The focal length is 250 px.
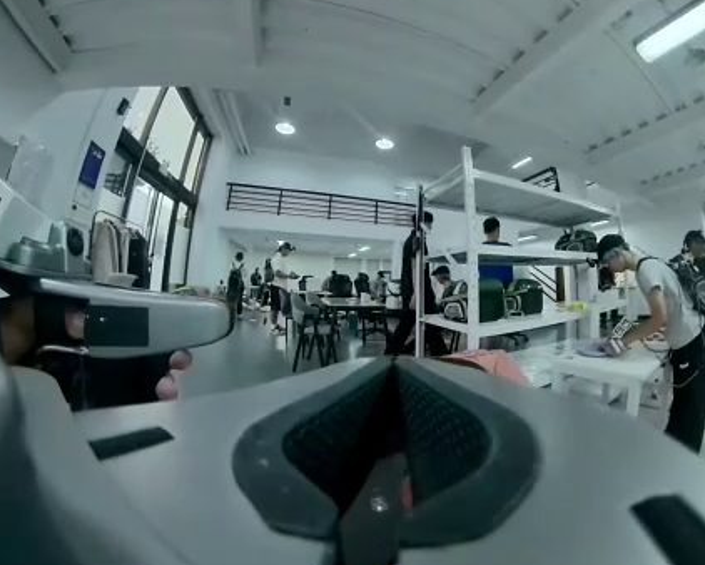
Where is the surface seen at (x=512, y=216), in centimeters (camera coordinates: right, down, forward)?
(142.2, -55.5, 190.4)

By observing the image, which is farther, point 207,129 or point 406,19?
point 207,129

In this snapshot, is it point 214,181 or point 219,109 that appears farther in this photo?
point 214,181

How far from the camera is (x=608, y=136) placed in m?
1.663

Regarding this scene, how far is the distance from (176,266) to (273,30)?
5.258 metres

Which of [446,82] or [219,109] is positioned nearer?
[446,82]

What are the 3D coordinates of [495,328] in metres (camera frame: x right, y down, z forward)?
(0.744, 0.268, 1.210)

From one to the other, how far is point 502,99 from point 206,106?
596.3 centimetres

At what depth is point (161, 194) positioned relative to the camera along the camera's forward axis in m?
4.116

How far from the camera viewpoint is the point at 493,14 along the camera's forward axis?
85.4 cm

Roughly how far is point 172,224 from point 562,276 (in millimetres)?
8254

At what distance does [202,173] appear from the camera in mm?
5770

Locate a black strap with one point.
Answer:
[371, 515]

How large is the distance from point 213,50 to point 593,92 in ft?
10.815

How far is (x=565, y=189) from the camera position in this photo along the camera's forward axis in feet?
6.921

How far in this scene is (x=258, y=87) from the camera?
1.552m

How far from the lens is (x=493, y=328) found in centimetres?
121.1

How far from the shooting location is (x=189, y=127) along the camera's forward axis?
4.574 metres
